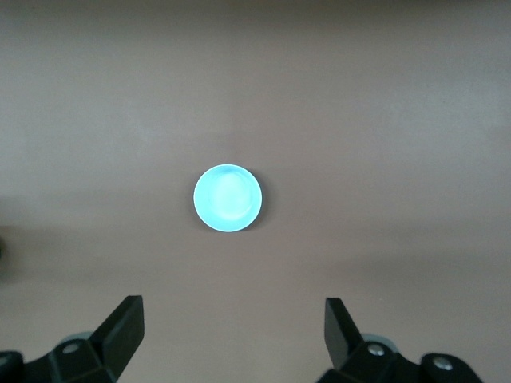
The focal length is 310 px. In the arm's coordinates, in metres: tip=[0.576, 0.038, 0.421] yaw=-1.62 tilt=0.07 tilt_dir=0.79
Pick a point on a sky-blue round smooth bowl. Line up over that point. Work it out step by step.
Sky-blue round smooth bowl: pixel (227, 195)
Where the gripper would land: (261, 208)
Gap right in the image ~ -0.062 m
Gap up in the image ~ 0.026 m
Image right, in the arm's axes = (cos(yaw), sin(yaw)) = (cos(-1.62), sin(-1.62)) = (-0.049, -0.999)
Image up, in the arm's axes = (-sin(yaw), cos(yaw)) = (0.999, -0.049)
Move = gap right * image right + gap up * image up = -0.062 * (-0.049, -0.999) + 0.026 * (0.999, -0.049) = (0.029, 0.061) m
Target = tip + move = (0.576, 0.038) + (0.029, 0.061) = (0.605, 0.099) m
Length of the move = sqrt(0.029**2 + 0.061**2) = 0.068 m
Lined up to begin with (within 0.02 m)? 0.068 >= 0.02, so no
